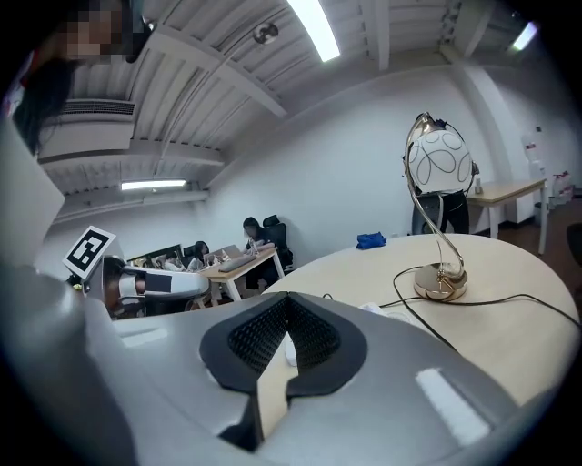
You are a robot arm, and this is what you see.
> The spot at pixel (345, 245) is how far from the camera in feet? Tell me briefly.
Roughly 6.0 ft from the viewpoint.
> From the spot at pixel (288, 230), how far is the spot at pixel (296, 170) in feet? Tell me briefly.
They're about 3.0 ft apart.
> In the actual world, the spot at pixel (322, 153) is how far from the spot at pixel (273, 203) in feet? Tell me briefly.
Somewhere around 3.5 ft.
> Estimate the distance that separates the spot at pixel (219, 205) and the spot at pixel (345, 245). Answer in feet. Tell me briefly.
Roughly 8.7 ft.
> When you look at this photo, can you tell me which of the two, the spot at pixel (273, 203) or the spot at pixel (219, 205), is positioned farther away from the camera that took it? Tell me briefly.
The spot at pixel (219, 205), I'd say.
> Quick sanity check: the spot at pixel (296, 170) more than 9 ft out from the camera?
no
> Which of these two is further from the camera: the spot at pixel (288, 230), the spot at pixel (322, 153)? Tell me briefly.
I think the spot at pixel (288, 230).
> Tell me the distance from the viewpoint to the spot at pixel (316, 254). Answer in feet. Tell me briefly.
Close to 6.7 ft.
